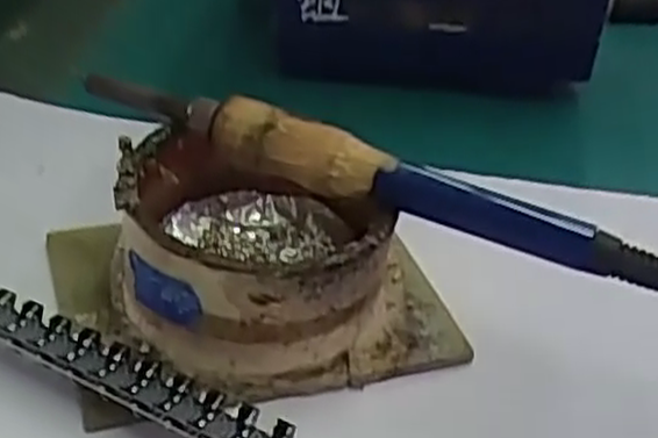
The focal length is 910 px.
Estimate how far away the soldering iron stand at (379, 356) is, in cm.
28.5
